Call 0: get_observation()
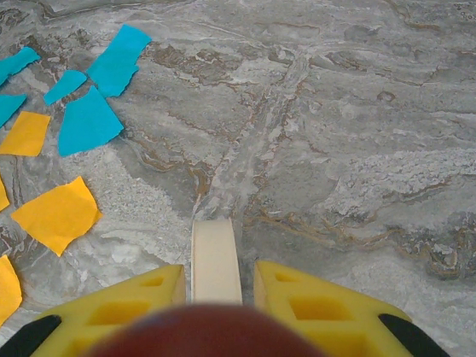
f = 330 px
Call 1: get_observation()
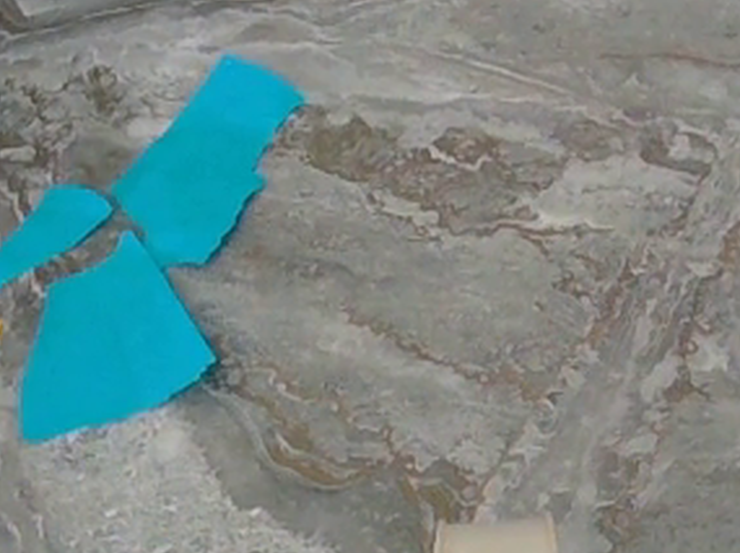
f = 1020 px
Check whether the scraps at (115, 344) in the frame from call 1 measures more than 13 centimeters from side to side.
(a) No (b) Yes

a

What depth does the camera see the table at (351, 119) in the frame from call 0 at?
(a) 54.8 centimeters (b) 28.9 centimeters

b

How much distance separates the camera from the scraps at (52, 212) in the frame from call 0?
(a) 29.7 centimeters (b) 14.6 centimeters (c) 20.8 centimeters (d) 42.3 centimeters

a

